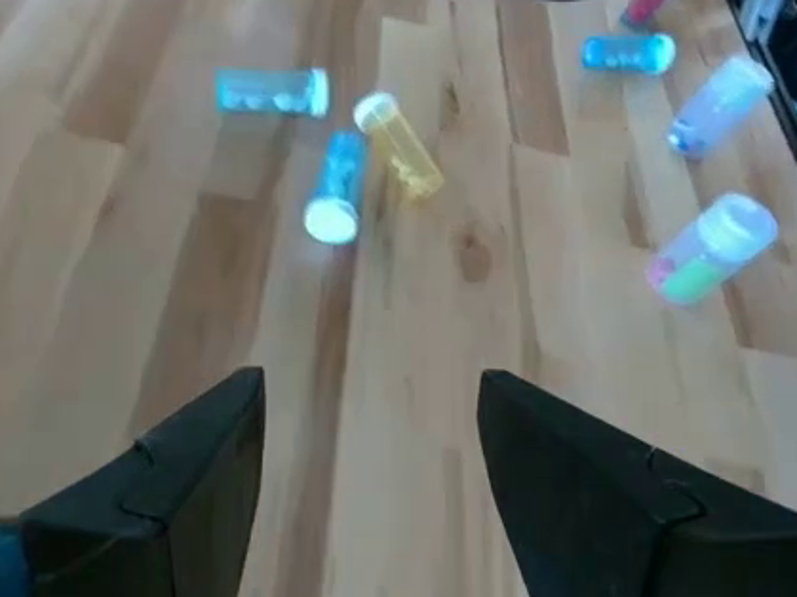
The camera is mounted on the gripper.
the light blue bottle near [613, 52] left-right relation to gripper: Right.
the white cap near [330, 219] lateral offset from jaws: Left 0.4 inches.
the light blue bottle near [613, 52] up/down from approach axis (gripper frame): Up 2.7 inches.
TCP to the white cap near [330, 219] along tool axis: 8.3 inches.
